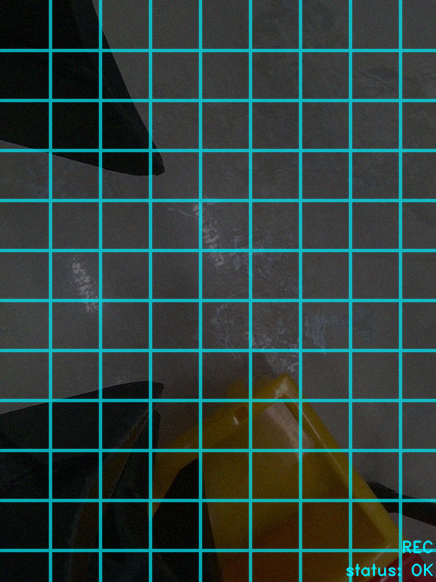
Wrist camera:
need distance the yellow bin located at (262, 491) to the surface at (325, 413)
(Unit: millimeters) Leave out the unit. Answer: 78
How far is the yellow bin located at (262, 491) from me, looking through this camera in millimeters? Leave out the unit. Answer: 272
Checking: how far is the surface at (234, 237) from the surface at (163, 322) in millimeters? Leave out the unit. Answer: 89
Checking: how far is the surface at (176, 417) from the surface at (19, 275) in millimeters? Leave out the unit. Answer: 171
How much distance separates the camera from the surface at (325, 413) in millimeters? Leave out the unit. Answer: 276
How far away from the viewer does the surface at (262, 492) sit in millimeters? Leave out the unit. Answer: 272
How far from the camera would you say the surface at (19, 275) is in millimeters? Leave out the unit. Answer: 286
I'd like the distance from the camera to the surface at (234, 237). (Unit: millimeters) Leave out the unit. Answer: 286
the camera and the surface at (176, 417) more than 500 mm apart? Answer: no
